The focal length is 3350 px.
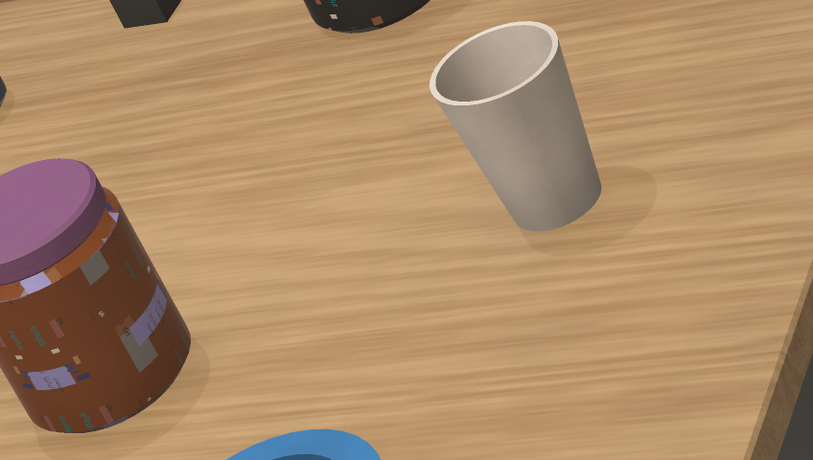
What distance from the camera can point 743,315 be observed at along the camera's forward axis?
58.45 inches

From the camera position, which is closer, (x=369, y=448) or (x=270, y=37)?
(x=369, y=448)

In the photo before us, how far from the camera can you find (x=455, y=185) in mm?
1665

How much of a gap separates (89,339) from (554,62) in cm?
25.5

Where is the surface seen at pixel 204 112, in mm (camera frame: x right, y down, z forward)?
(-110, -64, 1826)

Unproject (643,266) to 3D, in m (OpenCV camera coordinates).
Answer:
(0.109, 0.017, 1.545)

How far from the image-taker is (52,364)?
62.44 inches

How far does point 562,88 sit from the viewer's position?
1566 mm

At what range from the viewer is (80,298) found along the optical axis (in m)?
1.57

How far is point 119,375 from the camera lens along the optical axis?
1.59 meters

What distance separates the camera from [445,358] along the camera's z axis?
1.55 metres

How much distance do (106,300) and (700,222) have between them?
0.28m

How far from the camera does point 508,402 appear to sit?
1.50m

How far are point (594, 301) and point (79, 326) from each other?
24.4 centimetres

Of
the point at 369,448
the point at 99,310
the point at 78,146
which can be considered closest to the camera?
the point at 369,448

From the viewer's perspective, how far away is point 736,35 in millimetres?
1673

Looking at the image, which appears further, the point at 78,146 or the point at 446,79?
the point at 78,146

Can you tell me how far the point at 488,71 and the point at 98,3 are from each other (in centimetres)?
44.1

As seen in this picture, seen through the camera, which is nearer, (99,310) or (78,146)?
(99,310)

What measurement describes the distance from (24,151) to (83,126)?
0.120 ft

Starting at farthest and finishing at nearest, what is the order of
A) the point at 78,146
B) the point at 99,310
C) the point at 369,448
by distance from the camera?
the point at 78,146 → the point at 99,310 → the point at 369,448

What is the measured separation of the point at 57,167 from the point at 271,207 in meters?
0.15

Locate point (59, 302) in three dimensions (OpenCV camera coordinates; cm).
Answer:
(-16.2, 3.4, 156.8)
